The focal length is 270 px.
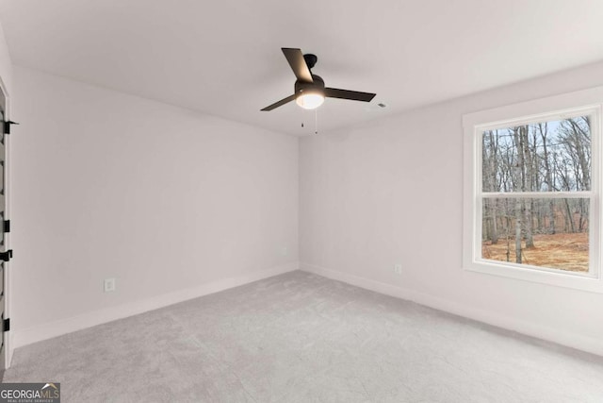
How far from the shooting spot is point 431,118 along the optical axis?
325 cm

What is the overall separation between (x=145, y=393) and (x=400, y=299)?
9.34ft

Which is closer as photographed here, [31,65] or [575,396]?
[575,396]

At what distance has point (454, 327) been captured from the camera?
106 inches

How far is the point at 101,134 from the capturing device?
2799 millimetres

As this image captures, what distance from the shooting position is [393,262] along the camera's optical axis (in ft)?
11.9

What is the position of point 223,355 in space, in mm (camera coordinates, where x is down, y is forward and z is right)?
(1261, 2209, -638)

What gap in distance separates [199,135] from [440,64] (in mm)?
2857

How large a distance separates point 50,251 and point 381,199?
3709mm

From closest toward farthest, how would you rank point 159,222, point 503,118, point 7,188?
point 7,188 → point 503,118 → point 159,222

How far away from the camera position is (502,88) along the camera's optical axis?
274 centimetres

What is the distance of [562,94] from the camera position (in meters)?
2.42

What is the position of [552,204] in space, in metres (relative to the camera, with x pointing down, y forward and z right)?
(0.03, 2.61, 2.44)

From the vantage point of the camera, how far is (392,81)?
2623 mm

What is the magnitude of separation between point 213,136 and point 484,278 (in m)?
3.70

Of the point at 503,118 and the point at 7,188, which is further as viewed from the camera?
the point at 503,118

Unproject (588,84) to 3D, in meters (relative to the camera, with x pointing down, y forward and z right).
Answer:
(-1.01, 2.32, 2.47)

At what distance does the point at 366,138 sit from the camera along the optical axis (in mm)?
3914

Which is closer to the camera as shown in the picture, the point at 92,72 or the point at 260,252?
the point at 92,72

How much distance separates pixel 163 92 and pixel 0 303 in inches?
88.6

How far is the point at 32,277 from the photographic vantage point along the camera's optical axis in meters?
2.42

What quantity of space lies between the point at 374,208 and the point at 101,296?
11.2 ft

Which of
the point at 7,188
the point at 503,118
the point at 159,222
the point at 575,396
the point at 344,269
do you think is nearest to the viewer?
the point at 575,396
